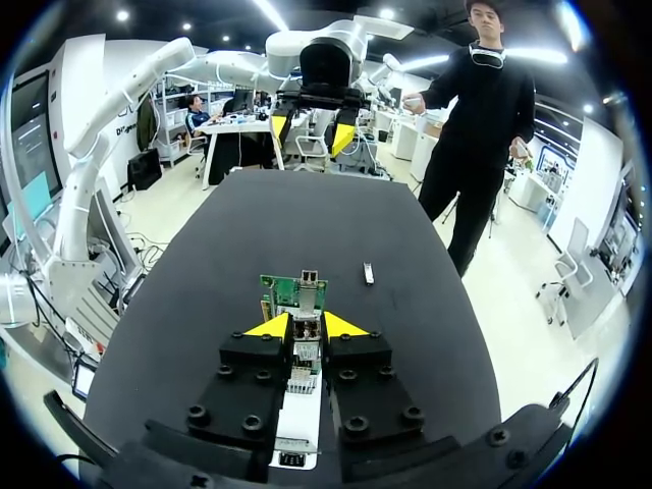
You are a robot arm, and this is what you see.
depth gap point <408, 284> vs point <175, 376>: 16 cm
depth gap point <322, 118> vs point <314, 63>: 223 cm
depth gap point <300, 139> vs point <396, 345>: 217 cm
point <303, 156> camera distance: 249 cm
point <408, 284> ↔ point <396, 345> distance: 13 cm
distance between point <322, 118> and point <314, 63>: 258 cm
